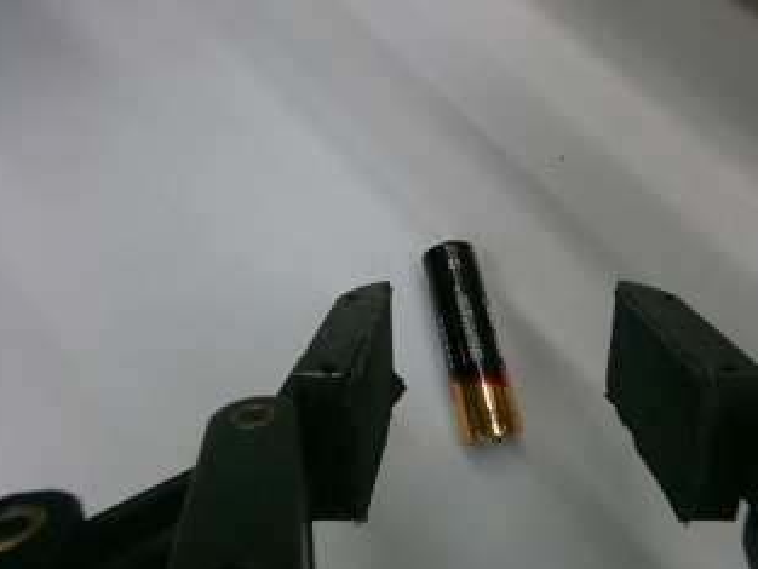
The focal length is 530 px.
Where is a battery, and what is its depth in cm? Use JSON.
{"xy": [480, 383], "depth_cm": 12.1}
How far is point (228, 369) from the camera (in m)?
0.135
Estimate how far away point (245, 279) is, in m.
0.144
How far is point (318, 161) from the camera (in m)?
0.158
